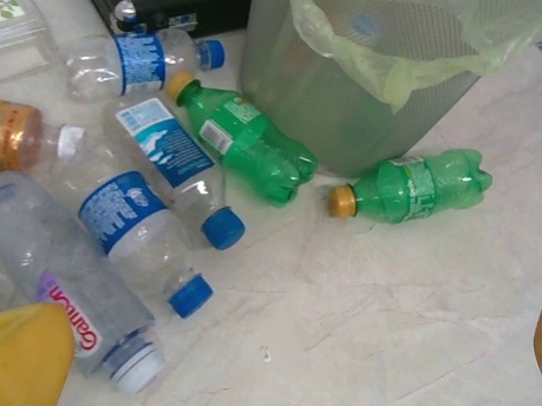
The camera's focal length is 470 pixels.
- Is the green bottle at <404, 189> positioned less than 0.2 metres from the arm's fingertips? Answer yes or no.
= no
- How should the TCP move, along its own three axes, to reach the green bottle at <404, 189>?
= 0.097 metres to the right, 0.145 metres down and 0.300 metres forward
